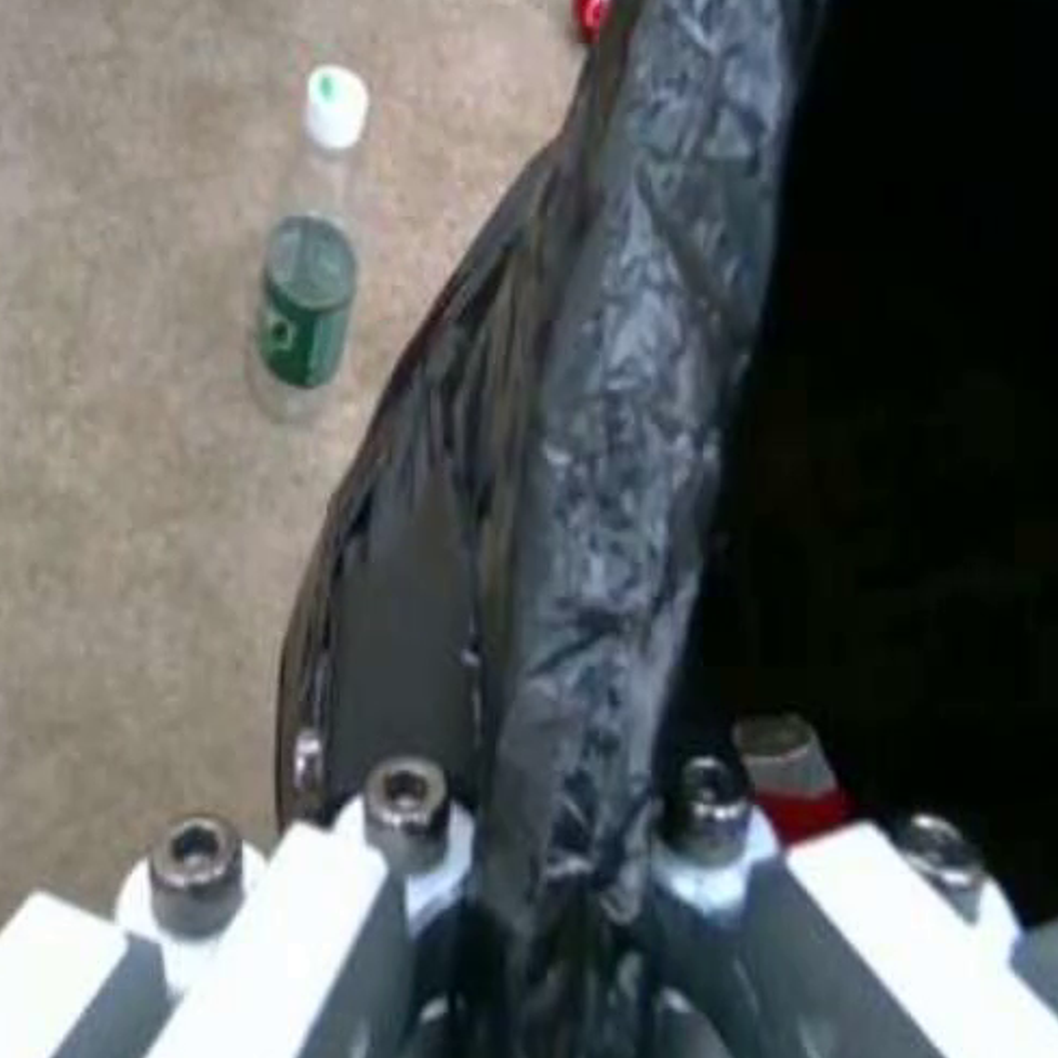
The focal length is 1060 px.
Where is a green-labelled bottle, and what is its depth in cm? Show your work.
Pixel: (308, 275)
Opposite edges: (270, 236), (357, 249)
Apparent size = sqrt((357 - 270)^2 + (249 - 236)^2) = 88 px
Physical size: about 5.2 cm
Depth = focal length * physical size / apparent size = 1060 * 5.2 / 88 = 62.6 cm
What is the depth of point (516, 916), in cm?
8.8
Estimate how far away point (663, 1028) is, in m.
0.094
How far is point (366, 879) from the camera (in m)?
0.087
